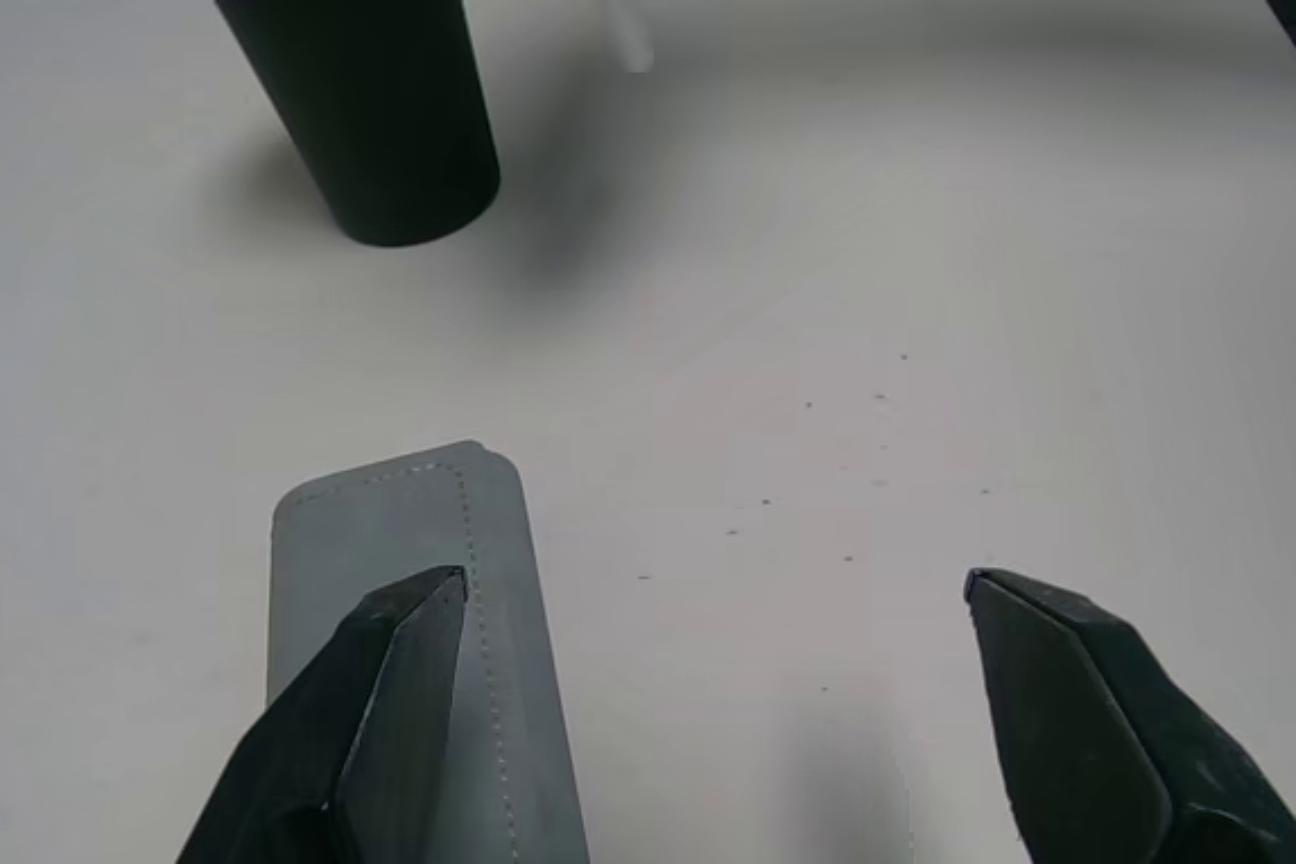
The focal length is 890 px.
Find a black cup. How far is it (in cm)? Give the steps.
Pixel: (372, 114)
Edges: (286, 129), (480, 85)
Size in pixels = √((480 - 286)² + (129 - 85)²) = 199 px
Physical size ≈ 6.1 cm
Depth = focal length · physical size / size in pixels = 890 · 6.1 / 199 = 27.3 cm
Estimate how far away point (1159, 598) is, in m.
0.18
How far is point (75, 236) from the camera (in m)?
0.33
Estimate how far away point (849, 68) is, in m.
0.33
